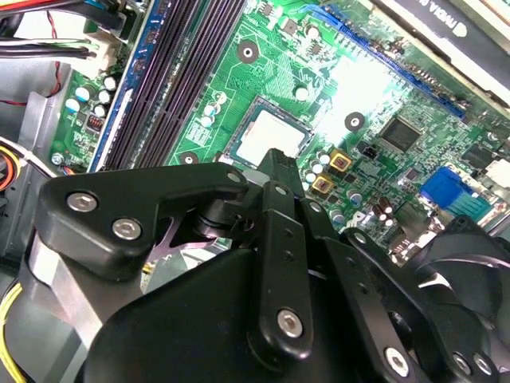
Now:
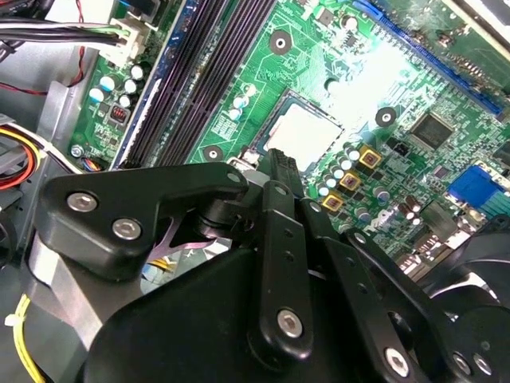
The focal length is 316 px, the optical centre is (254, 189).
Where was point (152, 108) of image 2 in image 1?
[127, 116]
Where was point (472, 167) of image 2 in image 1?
[441, 168]
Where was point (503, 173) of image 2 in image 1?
[472, 174]
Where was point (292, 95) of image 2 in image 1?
[262, 102]
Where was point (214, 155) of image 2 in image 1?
[190, 160]
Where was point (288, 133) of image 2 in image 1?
[260, 139]
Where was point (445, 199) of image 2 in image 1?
[417, 200]
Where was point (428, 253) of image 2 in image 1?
[403, 253]
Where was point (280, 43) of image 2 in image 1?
[247, 52]
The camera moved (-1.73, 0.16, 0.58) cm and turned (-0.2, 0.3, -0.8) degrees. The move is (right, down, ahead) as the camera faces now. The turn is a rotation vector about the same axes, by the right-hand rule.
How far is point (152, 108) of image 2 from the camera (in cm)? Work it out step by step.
Same point in image 1: (127, 116)
Lens distortion: small
Without the rotation = (127, 116) rotated by (0.2, -0.3, 0.8) degrees = (126, 113)
Parallax in x = 126 - 152 = -26 px
Pixels from centre = 126 - 254 = -128 px
Depth = (focal length × move right - pixels from centre × move ahead) / parallax = (316 × (-1.73) - (-128) × 0.58) / (-26) = (-546.68 - (-74.24)) / (-26) = -472.44 / (-26) = 18.2 cm
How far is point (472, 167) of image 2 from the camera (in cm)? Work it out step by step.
Same point in image 1: (441, 168)
Lens distortion: small
Without the rotation = (441, 168) rotated by (0.2, -0.3, 0.8) degrees = (439, 170)
Parallax in x = 439 - 472 = -33 px
Pixels from centre = 439 - 254 = 185 px
Depth = (focal length × move right - pixels from centre × move ahead) / parallax = (316 × (-1.73) - 185 × 0.58) / (-33) = (-546.68 - 107.3) / (-33) = -653.98 / (-33) = 19.8 cm
